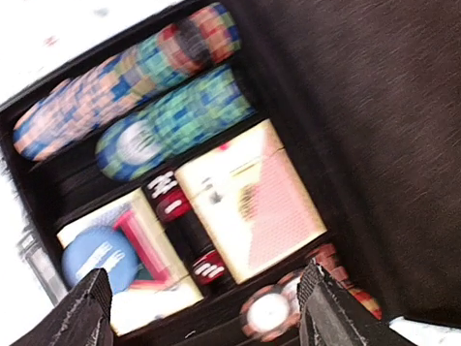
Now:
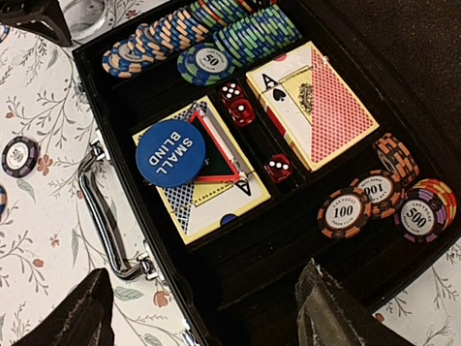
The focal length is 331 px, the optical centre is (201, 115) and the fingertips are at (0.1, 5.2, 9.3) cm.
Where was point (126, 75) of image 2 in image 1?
[40, 158]
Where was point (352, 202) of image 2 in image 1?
[279, 304]
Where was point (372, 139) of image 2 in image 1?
[311, 246]
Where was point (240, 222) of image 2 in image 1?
[172, 318]
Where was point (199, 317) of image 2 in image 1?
out of view
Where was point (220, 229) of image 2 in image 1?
[152, 324]
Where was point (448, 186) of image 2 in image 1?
[378, 302]
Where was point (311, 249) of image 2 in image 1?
[238, 334]
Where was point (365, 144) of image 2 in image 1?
[302, 252]
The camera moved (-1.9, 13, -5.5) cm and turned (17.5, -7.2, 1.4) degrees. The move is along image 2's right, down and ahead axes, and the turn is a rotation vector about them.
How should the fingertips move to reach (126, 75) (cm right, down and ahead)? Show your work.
Match in image 1: (40, 158)
Lens distortion: large, but it mostly cancels out here
Without the rotation = (40, 158) rotated by (-17.5, 7.2, -1.4) degrees = (79, 267)
Parallax in y = 267 - 75 = 192 px
Pixels from centre = 267 - 115 = 152 px
Depth = (focal length · move down - pixels from centre · move ahead) / parallax = (331 · 13 - 152 · (-5.5)) / 192 = (4303 - (-836)) / 192 = 5139 / 192 = 26.8 cm
Right of the camera = (x - centre x) · depth / focal length = (126 - 201) · 26.8 / 331 = -6.1 cm
Down from the camera = (y - centre y) · depth / focal length = (75 - 115) · 26.8 / 331 = -3.2 cm
Offset = (right, down, depth) - fingertips = (-6.1, -3.2, 26.8) - (0.1, 5.2, 9.3) = (-6.2, -8.4, 17.5) cm
Between the fingers? no
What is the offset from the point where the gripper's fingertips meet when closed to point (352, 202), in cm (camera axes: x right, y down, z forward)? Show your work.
Match in image 1: (279, 304)
Lens distortion: too large to triangulate
Depth by eye ≈ 20.1 cm
Right of the camera ≈ 10.1 cm
Down from the camera ≈ 5.8 cm
Offset = (right, down, depth) - fingertips = (10.1, 5.8, 20.1) - (0.1, 5.2, 9.3) = (10.0, 0.6, 10.8) cm
Between the fingers? no
